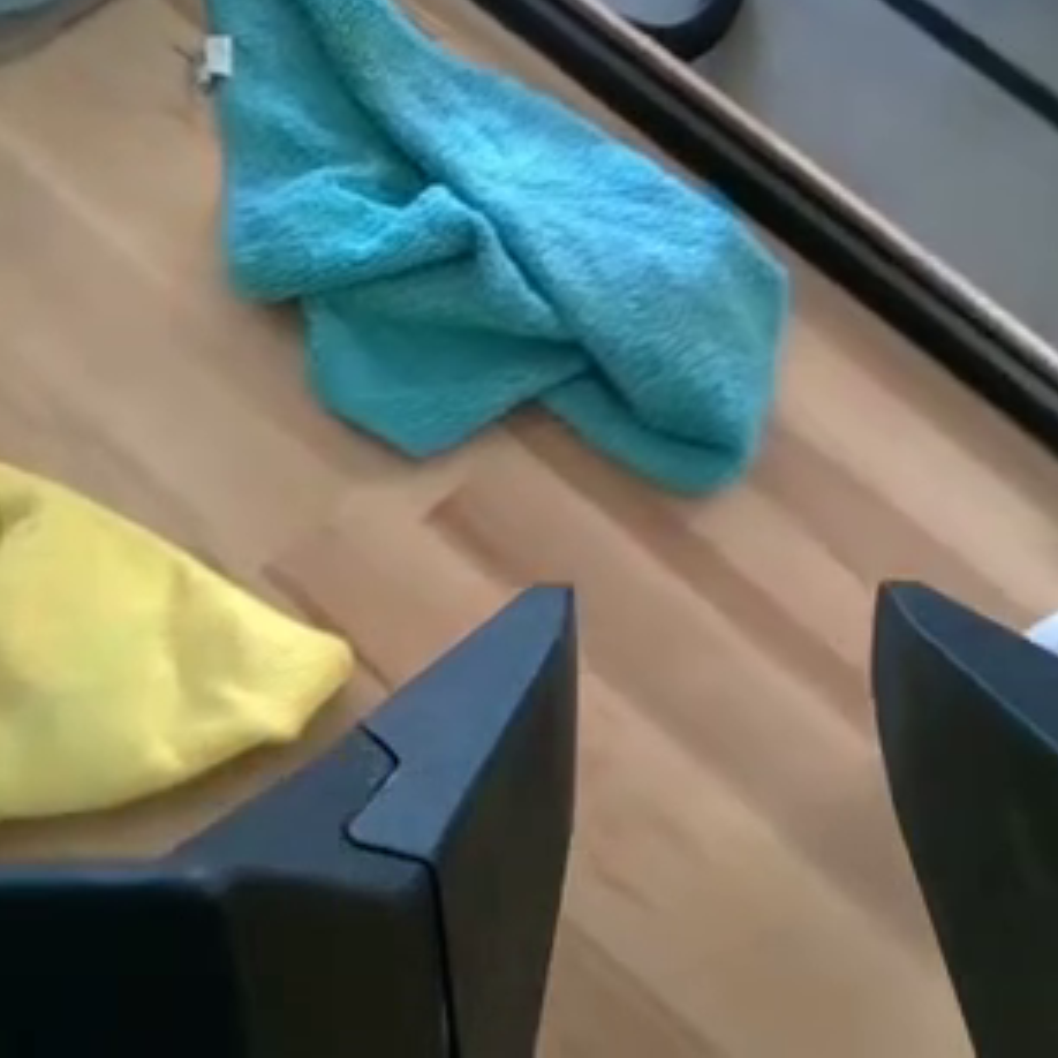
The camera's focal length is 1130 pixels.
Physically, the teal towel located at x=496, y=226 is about 237 millimetres in length.
